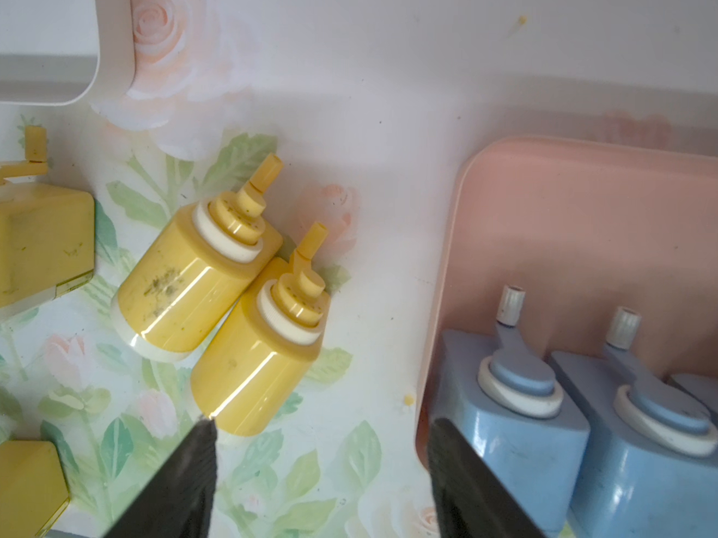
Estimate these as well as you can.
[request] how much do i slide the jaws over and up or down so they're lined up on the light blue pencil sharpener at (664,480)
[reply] To face the light blue pencil sharpener at (664,480) head-on, the hand should translate 5.6 in right and 2.7 in down.
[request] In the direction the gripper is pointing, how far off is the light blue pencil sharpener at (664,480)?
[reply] The fingertips would draw even with the light blue pencil sharpener at (664,480) after a forward move of 1.2 in.
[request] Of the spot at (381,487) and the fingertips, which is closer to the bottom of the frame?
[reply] The spot at (381,487) is nearer the bottom of the frame than the fingertips.
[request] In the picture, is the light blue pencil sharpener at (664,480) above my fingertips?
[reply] No.
